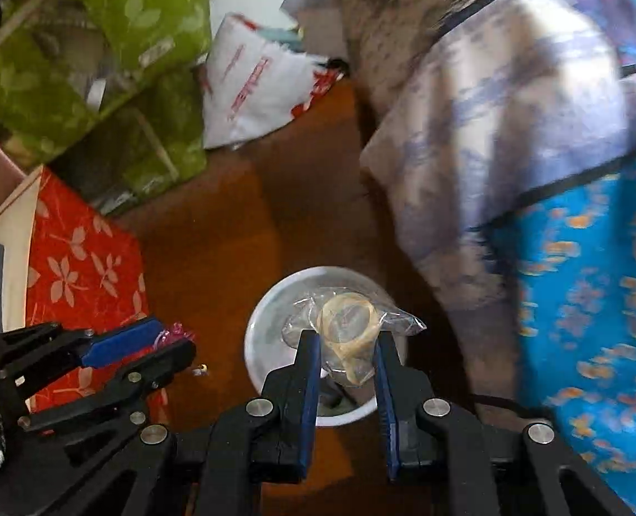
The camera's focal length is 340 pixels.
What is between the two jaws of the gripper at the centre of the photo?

A clear plastic bag with a cream-coloured ring-shaped item inside

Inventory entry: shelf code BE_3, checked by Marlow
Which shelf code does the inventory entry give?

BE_3

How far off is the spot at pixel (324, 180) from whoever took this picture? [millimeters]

700

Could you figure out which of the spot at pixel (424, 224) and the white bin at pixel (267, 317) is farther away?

white bin at pixel (267, 317)

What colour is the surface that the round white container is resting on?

Brown

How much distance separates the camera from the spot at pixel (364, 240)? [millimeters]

629

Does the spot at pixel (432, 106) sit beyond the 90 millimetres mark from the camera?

yes

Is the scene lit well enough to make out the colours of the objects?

Yes, it is well enough lit

